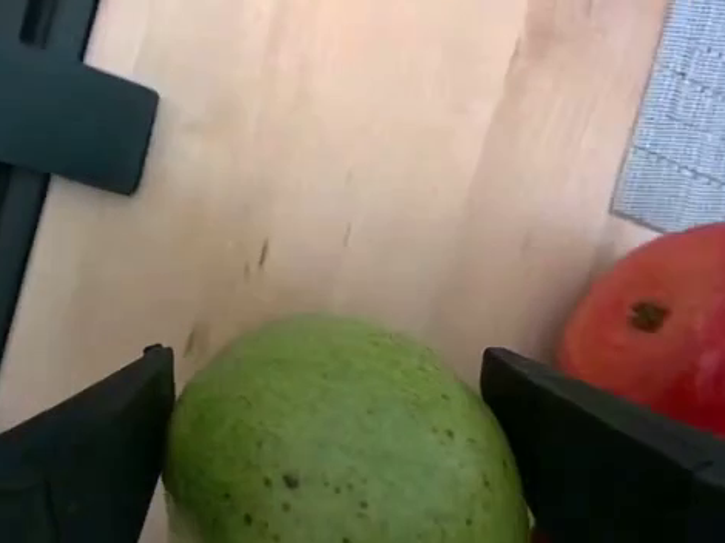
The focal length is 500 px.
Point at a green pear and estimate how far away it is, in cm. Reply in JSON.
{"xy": [340, 440], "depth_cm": 7.4}
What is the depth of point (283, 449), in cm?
7.4
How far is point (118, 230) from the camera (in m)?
0.118
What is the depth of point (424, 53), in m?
0.128
